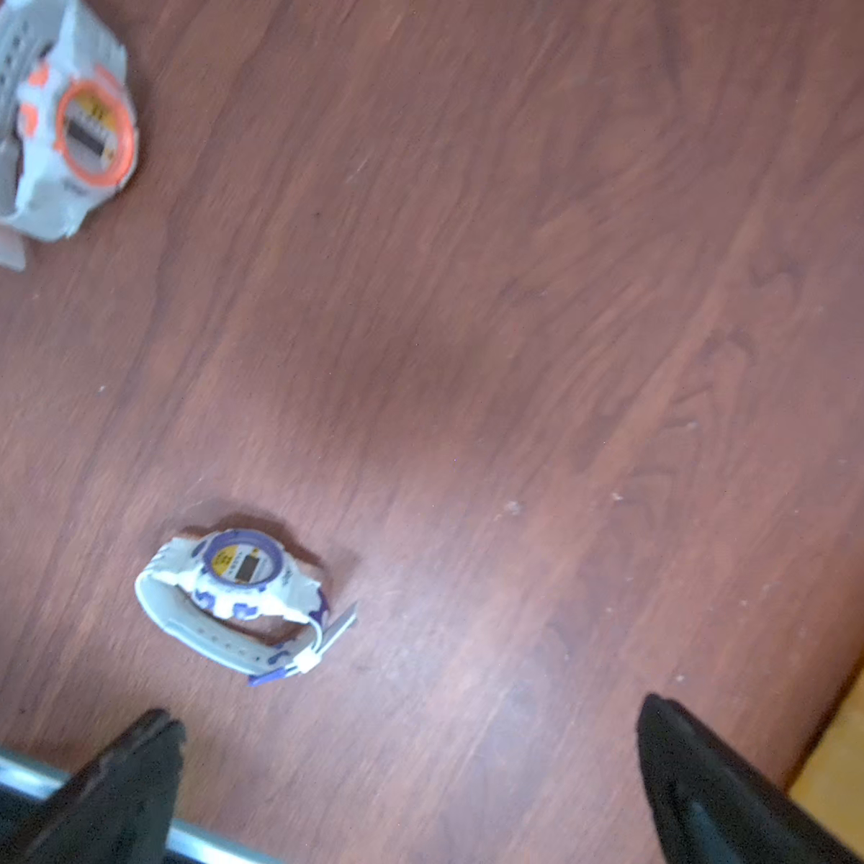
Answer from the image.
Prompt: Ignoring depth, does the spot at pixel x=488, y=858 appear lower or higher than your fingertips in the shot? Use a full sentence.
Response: In the shot, the spot at pixel x=488, y=858 appears lower than the fingertips.

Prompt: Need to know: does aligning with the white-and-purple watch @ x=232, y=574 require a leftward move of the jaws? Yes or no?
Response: yes

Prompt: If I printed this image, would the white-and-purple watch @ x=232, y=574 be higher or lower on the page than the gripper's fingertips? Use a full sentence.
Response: The white-and-purple watch @ x=232, y=574 is higher in the image.

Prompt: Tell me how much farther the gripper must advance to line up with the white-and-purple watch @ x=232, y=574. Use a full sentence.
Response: Looking down the gripper's axis, the fingertips are behind the white-and-purple watch @ x=232, y=574 by 6.3 centimeters.

